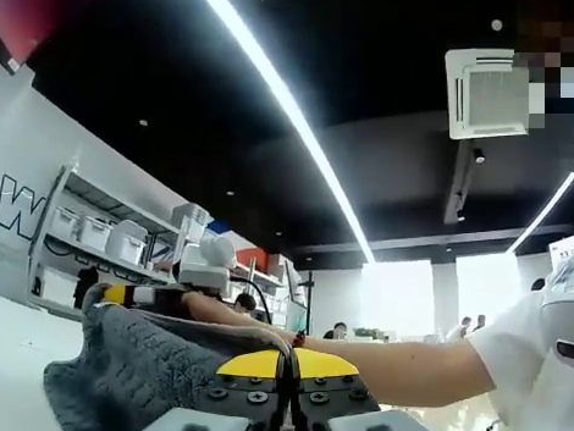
How far is pixel [150, 189] from me, looking through this camera? Reply in plain English.
Answer: 314 cm from the camera.
Calculate the distance from pixel [123, 216] to pixel [150, 189]. Reply in plain English.
Answer: They're about 74 cm apart.
Does pixel [396, 198] lie beyond 830 cm of the camera? (yes/no)
Answer: no
whats closer to the camera pixel [303, 266] or pixel [432, 321]
Reply in plain English.
Answer: The nearer one is pixel [432, 321].
